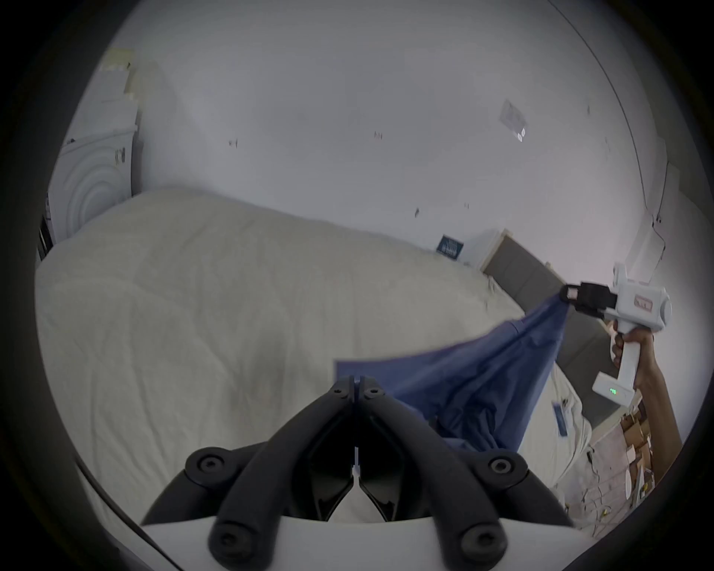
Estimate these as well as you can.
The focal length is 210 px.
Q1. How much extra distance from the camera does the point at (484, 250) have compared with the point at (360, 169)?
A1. 34.7 cm

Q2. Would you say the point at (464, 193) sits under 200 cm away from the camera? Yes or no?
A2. Yes

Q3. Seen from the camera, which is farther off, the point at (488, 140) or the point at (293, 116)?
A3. The point at (488, 140)

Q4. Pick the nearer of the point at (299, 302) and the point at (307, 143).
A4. The point at (299, 302)

